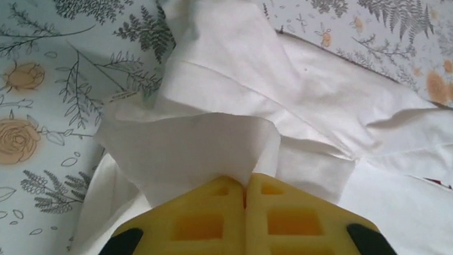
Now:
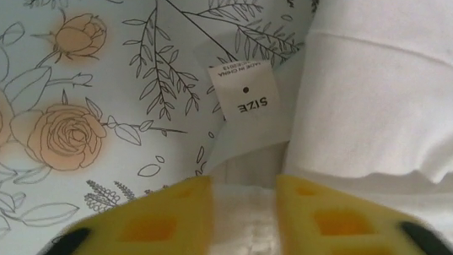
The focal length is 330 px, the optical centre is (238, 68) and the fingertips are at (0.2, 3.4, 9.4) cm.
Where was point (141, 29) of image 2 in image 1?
[67, 73]
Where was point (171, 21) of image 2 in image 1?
[87, 69]
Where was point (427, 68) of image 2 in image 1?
[223, 80]
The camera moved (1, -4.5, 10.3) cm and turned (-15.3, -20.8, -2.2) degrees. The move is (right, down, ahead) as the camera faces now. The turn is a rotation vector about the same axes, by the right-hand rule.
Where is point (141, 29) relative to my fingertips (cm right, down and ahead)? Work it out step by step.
Same point in image 1: (67, 73)
Lens distortion: small
With the camera's turn undone = (67, 73) rotated by (15.3, 20.8, 2.2) degrees = (199, -17)
Parallax in x = 199 - 141 = 58 px
Pixels from centre = 199 - 238 = -39 px
Depth = (focal length * move right - pixels from centre * move ahead) / parallax = (330 * 1 - (-39) * 10.3) / 58 = (330 - (-401.7)) / 58 = 731.7 / 58 = 12.6 cm
Right of the camera = (x - centre x) * depth / focal length = (141 - 238) * 12.6 / 330 = -3.7 cm
Down from the camera = (y - centre y) * depth / focal length = (29 - 68) * 12.6 / 330 = -1.5 cm
From the fingertips = (right, down, depth) - fingertips = (-3.7, -1.5, 12.6) - (0.2, 3.4, 9.4) = (-3.9, -4.9, 3.2) cm
Between the fingers? no
